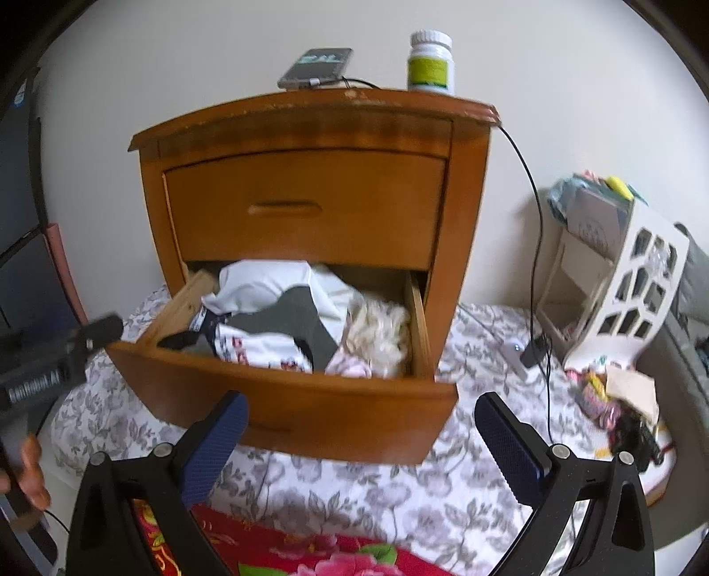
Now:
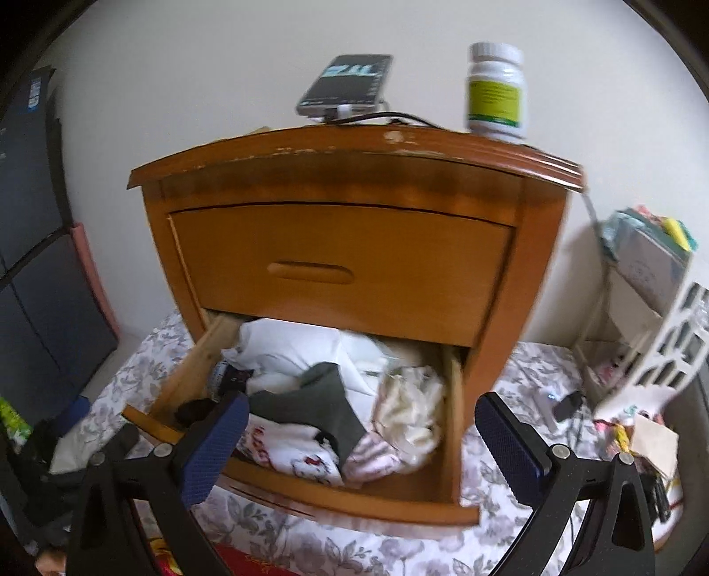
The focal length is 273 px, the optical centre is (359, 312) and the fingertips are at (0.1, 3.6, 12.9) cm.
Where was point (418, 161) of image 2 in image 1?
[370, 110]
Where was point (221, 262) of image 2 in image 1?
[206, 211]
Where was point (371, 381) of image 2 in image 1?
[340, 308]
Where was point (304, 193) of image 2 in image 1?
[283, 143]
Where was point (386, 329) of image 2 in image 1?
[350, 257]
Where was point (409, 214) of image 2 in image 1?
[364, 154]
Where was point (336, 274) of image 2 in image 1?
[306, 209]
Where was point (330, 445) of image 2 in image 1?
[305, 354]
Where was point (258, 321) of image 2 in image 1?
[236, 263]
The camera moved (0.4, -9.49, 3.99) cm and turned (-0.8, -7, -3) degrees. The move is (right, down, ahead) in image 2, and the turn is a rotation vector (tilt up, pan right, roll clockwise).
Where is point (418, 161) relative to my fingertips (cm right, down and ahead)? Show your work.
Match in image 1: (370, 110)
Lens distortion: too large to triangulate
Estimated depth: about 19.1 cm
Right of the camera: about 4.8 cm
Down from the camera: about -12.1 cm
From the fingertips = (right, down, depth) - fingertips = (4.8, -12.1, 19.1) - (0.1, 3.6, 12.9) = (4.7, -15.7, 6.2) cm
Would closing now pinch that exact spot? no
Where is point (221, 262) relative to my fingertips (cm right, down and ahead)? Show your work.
Match in image 1: (206, 211)
Lens distortion: too large to triangulate
Estimated depth: about 29.9 cm
Right of the camera: about -16.8 cm
Down from the camera: about -6.1 cm
From the fingertips = (right, down, depth) - fingertips = (-16.8, -6.1, 29.9) - (0.1, 3.6, 12.9) = (-16.9, -9.7, 17.0) cm
Would closing now pinch that exact spot? no
